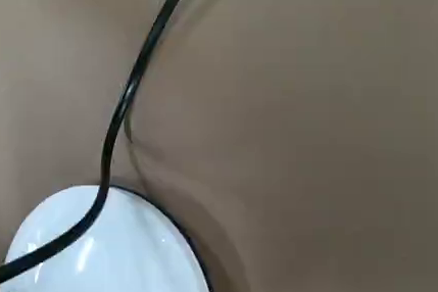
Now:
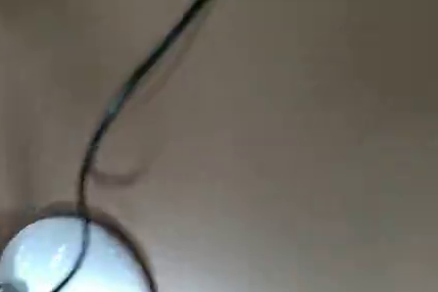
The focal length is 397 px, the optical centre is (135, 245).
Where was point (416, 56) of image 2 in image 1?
out of view
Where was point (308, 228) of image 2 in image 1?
out of view
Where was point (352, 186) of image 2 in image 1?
out of view
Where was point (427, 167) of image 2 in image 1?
out of view
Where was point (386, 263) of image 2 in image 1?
out of view
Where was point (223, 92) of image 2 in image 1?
out of view
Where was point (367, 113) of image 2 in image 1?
out of view
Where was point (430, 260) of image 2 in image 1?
out of view
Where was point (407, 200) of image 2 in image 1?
out of view
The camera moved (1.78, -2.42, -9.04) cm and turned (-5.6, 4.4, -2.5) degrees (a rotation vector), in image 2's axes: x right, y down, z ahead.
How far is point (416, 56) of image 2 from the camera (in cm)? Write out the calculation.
Same point in image 1: out of view, so can't triangulate
Depth ≈ 19.4 cm
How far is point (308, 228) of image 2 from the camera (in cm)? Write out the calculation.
Same point in image 1: out of view, so can't triangulate
Depth ≈ 22.5 cm
